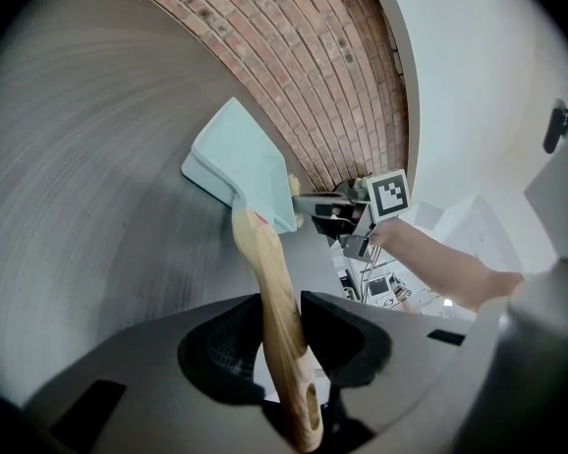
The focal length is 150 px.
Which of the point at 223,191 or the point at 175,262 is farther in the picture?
the point at 223,191

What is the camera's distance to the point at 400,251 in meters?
0.215

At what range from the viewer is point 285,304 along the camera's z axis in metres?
0.088

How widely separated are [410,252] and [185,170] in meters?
0.320

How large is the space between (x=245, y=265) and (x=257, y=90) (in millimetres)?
668

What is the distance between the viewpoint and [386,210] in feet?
0.621

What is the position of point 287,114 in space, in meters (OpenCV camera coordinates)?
(0.018, -0.499, 0.560)

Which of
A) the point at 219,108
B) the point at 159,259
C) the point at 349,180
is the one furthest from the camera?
the point at 349,180

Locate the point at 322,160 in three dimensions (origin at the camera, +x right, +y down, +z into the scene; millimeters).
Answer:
(224, -379, 792)

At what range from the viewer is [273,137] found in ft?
1.599

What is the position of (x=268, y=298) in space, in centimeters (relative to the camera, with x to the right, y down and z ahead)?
(-0.9, 4.5, 8.9)

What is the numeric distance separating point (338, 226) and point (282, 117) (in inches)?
23.14

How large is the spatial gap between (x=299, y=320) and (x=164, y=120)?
21.1cm

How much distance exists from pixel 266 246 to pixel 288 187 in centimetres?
15.0

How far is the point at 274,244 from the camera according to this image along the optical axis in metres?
0.104

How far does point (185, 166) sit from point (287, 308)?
0.429 feet

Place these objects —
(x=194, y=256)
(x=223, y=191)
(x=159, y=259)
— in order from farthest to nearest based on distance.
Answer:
(x=223, y=191)
(x=194, y=256)
(x=159, y=259)

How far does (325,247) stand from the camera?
514 millimetres

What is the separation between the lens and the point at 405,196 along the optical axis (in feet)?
0.588

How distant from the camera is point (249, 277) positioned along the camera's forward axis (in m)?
0.138

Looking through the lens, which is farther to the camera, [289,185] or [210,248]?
[289,185]

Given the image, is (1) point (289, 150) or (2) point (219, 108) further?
(1) point (289, 150)

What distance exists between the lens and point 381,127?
63.2cm
